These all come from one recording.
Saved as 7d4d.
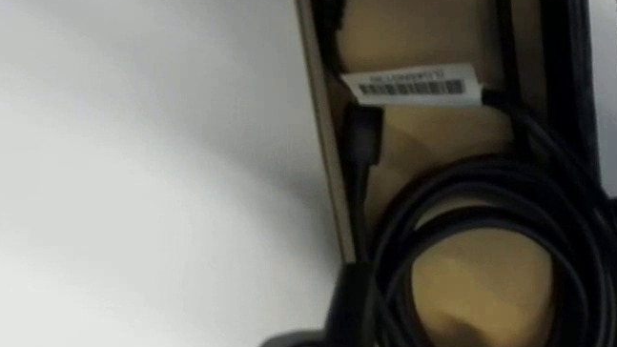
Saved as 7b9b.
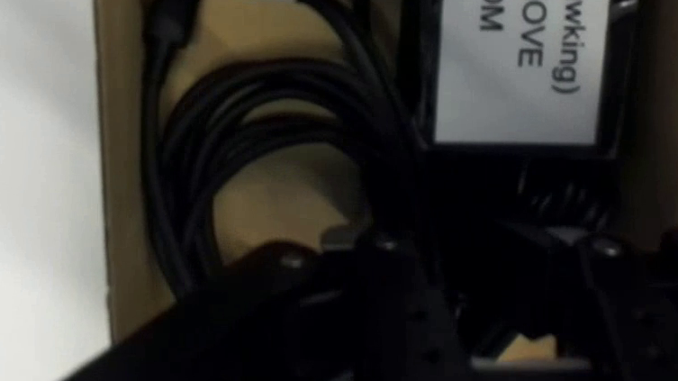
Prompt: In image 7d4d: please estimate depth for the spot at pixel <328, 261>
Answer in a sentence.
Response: Seen from the camera, the spot at pixel <328, 261> lies at a depth of 0.213 metres.

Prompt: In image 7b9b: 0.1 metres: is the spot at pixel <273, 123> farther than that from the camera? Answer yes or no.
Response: yes

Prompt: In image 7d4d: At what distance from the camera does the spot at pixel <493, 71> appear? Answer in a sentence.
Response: Seen from the camera, the spot at pixel <493, 71> lies at a depth of 0.200 metres.

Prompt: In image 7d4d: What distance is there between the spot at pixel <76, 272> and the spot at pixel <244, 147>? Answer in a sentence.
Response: Measured point to point, the spot at pixel <76, 272> and the spot at pixel <244, 147> are 0.060 metres apart.

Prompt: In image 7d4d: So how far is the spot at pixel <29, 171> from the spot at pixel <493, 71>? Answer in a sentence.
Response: The actual distance between the spot at pixel <29, 171> and the spot at pixel <493, 71> is close to 0.133 metres.

